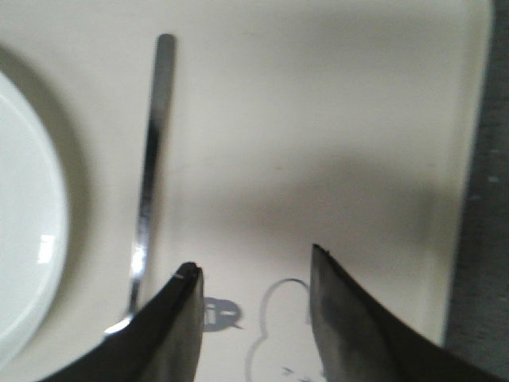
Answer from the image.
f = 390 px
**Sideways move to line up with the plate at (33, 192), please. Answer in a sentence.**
The lateral shift required before the jaws line up with the plate at (33, 192) is 10.9 cm to the left.

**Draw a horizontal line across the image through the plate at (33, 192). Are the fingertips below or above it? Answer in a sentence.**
In the image, the fingertips are below the plate at (33, 192).

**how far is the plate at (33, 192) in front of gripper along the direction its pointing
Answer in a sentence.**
The along-axis distance from the fingertips to the plate at (33, 192) works out to 7.8 cm.

